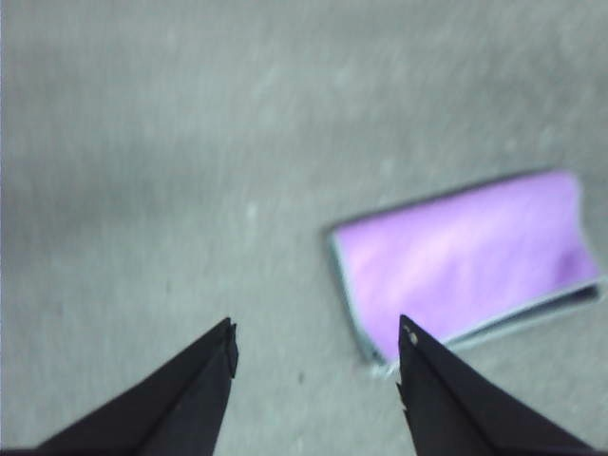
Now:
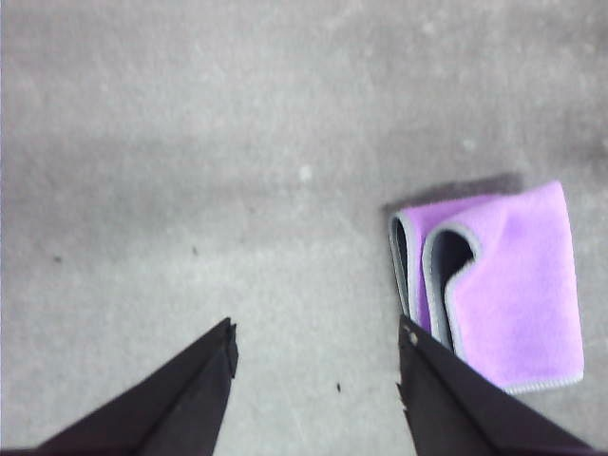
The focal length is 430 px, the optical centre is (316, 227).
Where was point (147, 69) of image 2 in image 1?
[112, 147]
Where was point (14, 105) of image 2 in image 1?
[11, 193]
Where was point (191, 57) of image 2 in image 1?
[146, 131]
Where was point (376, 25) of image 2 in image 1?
[295, 79]
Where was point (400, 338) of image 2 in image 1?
on the gripper
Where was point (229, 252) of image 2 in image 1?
[197, 282]
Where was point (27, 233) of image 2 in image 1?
[34, 291]
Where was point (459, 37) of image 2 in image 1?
[366, 77]
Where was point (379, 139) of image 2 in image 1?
[309, 172]
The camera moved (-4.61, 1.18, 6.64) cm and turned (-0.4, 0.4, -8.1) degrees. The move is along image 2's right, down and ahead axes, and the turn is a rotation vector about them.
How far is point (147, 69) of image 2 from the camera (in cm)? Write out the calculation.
Same point in image 1: (112, 147)
Lens distortion: small
Without the rotation = (112, 147) rotated by (0.4, -0.4, 8.1) degrees = (122, 115)
Parallax in y = 115 - 69 = 46 px
Pixels from centre = 115 - 227 = -112 px
Depth = (focal length · move down - pixels from centre · move ahead) / parallax = (430 · 1.18 - (-112) · 6.64) / 46 = (507.4 - (-743.68)) / 46 = 1251.08 / 46 = 27.2 cm
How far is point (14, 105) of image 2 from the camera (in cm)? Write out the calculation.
Same point in image 1: (11, 193)
Lens distortion: small
Without the rotation = (11, 193) rotated by (0.4, -0.4, 8.1) degrees = (14, 147)
Parallax in y = 147 - 105 = 42 px
Pixels from centre = 147 - 227 = -80 px
Depth = (focal length · move down - pixels from centre · move ahead) / parallax = (430 · 1.18 - (-80) · 6.64) / 42 = (507.4 - (-531.2)) / 42 = 1038.6 / 42 = 24.7 cm
